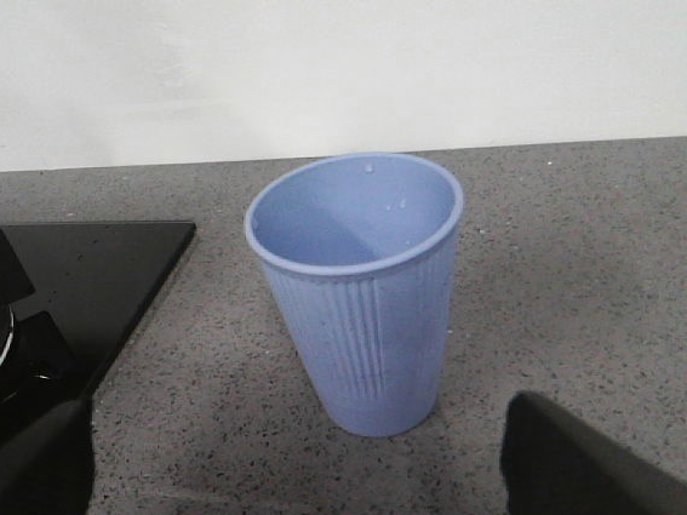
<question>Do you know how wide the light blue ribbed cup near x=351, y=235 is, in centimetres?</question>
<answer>6.8 centimetres</answer>
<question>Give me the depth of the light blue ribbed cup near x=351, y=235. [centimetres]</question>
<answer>26.7 centimetres</answer>
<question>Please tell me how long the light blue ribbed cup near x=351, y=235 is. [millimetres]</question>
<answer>116 millimetres</answer>
